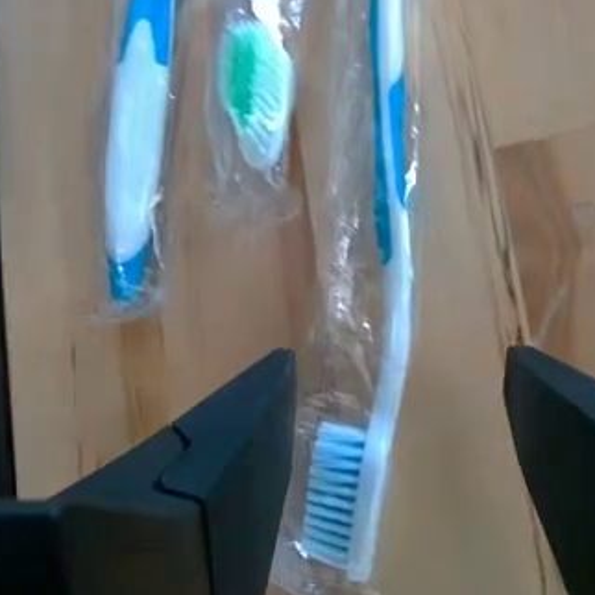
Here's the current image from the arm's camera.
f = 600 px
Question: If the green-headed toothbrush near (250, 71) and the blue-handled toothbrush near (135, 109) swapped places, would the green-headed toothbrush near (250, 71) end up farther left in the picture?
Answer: yes

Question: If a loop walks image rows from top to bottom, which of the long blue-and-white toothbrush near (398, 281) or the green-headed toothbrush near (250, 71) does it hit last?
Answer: the long blue-and-white toothbrush

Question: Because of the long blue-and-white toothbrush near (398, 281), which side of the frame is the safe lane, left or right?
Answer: left

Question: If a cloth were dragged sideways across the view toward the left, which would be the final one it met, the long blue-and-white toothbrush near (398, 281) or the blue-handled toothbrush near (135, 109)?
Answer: the blue-handled toothbrush

